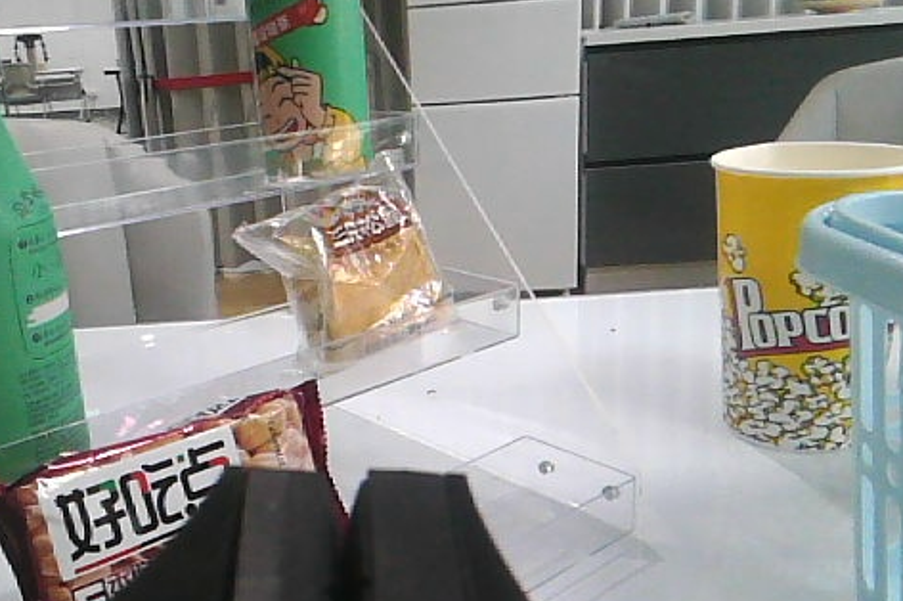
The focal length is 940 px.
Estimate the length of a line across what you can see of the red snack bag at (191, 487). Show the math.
Actual span ~ 13.5 cm
Endpoints: (13, 569), (321, 428)
Apparent span = sqrt((321 - 13)**2 + (569 - 428)**2) = 339 px
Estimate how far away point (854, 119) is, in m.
1.517
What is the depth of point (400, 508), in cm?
10.3
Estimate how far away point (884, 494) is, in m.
0.377
